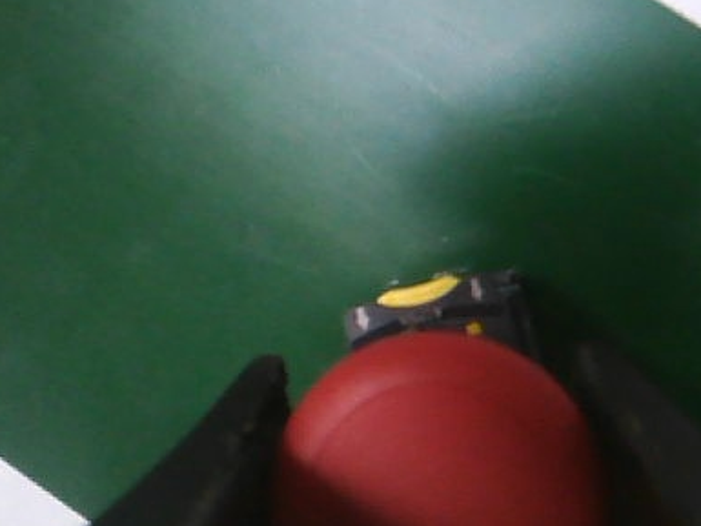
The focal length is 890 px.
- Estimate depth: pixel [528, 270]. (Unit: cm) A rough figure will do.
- 17cm.
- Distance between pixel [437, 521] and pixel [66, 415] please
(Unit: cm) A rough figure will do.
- 12cm.
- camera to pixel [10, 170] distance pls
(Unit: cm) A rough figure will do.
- 19cm.
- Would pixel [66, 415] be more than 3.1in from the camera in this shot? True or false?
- True.
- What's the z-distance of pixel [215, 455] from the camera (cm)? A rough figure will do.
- 9cm.
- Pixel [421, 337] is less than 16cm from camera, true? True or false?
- True.
